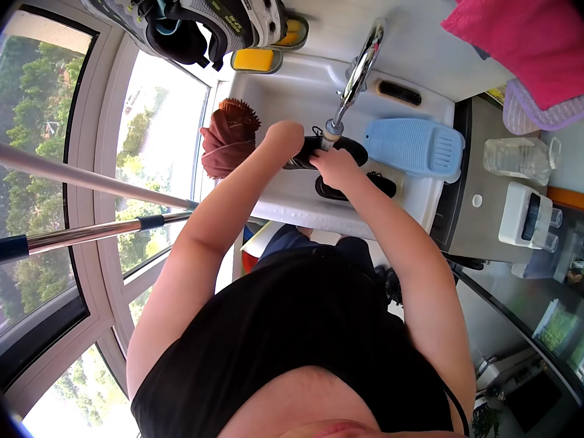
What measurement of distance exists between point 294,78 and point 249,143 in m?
0.234

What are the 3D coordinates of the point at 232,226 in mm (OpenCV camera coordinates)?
(-107, 13, 393)

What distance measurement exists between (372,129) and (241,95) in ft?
1.466

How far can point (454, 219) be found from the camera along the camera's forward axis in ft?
1.917

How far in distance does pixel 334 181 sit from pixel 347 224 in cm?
19.6

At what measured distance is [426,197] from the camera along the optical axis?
1.984 ft

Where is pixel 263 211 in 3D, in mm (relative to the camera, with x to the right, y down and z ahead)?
(-81, -23, 647)

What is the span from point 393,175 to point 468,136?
0.326 meters

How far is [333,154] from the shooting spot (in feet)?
1.678

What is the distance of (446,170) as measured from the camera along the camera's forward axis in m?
0.550

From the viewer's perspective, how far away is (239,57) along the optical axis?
1.617ft

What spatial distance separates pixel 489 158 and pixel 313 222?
59.6 centimetres

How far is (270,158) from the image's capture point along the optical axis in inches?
16.05

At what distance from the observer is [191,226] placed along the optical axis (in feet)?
1.191

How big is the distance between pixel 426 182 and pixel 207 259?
25.57 inches

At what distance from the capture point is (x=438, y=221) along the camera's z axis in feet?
2.224

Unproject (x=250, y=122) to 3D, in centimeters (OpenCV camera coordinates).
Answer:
(-12.3, -28.1, 60.4)

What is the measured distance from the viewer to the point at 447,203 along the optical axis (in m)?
0.633
